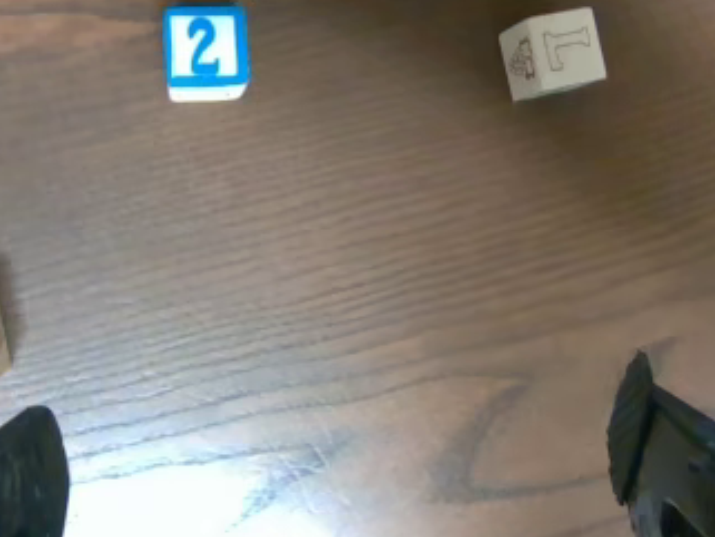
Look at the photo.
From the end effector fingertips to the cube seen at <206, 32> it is 20 centimeters.
